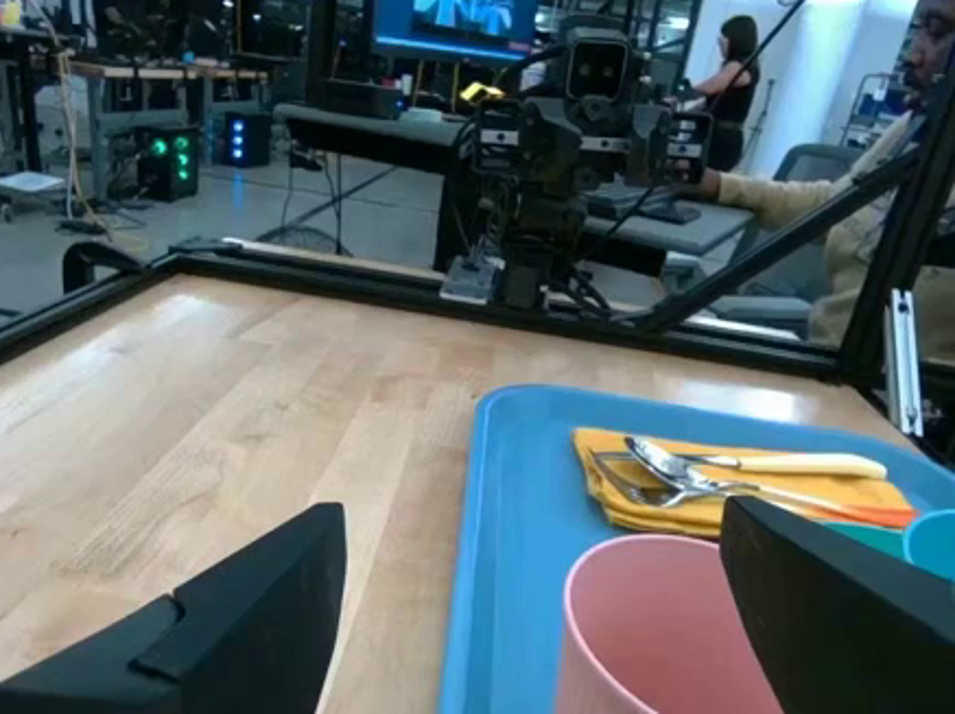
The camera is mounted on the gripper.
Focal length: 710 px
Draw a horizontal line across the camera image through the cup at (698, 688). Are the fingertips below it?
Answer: no
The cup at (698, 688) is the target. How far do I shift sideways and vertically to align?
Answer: right 6.4 cm, down 10.8 cm
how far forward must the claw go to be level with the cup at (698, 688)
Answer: ~8.2 cm
